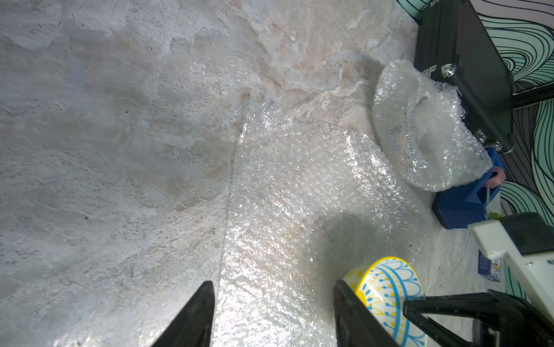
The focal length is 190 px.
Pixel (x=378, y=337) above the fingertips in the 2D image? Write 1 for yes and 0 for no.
0
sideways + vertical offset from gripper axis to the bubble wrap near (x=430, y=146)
right: 19.4 cm, then up: 1.0 cm
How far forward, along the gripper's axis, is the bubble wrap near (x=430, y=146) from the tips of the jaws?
~16.7 cm
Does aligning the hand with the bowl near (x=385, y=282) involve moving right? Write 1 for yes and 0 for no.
1
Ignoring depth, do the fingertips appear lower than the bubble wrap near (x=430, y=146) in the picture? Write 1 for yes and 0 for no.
1
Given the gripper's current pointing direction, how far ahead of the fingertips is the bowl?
~9.5 cm
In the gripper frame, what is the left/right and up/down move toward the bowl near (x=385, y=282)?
right: 13.8 cm, then down: 13.1 cm
